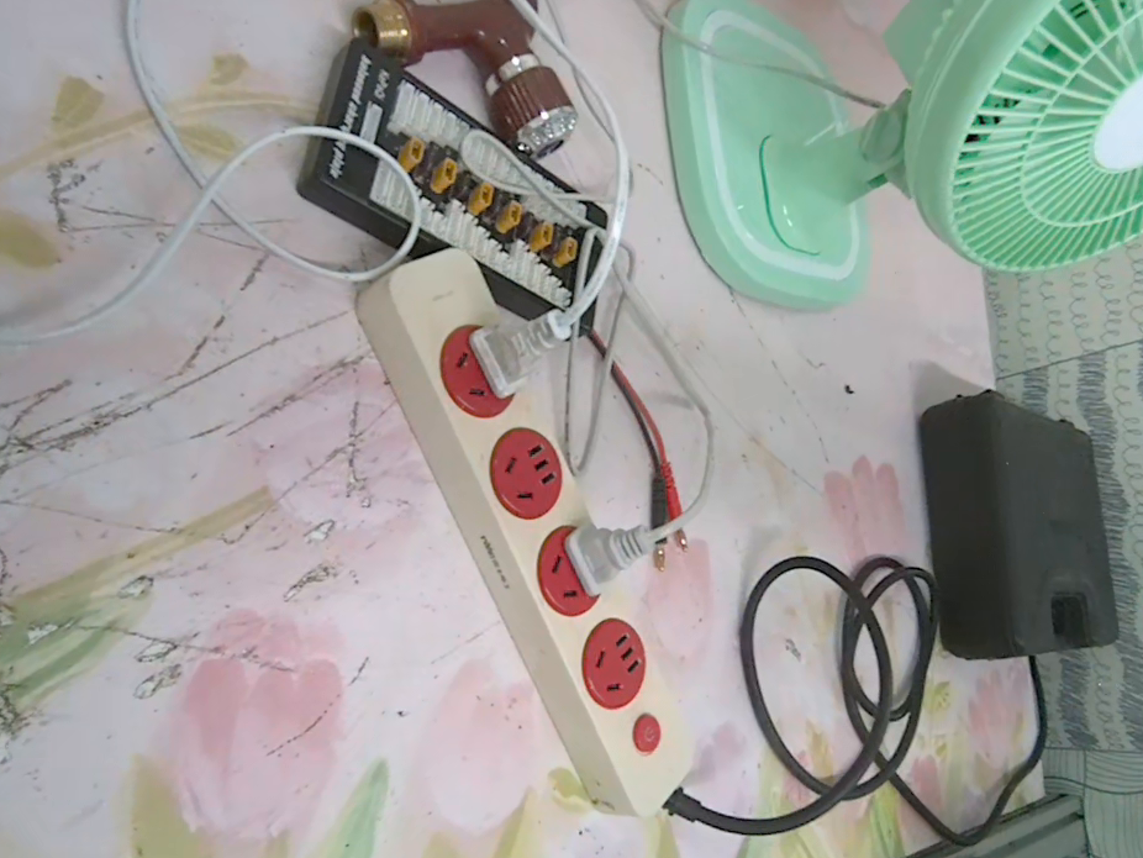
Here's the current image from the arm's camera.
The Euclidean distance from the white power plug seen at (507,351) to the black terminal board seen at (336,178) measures 9.1 centimeters.
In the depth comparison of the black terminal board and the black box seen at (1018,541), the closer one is the black terminal board.
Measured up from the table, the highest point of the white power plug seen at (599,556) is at 6.2 centimeters.
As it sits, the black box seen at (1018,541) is 6.5 centimeters tall.
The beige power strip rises 3.2 centimeters from the table.
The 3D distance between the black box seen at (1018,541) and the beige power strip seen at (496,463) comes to 44.6 centimeters.
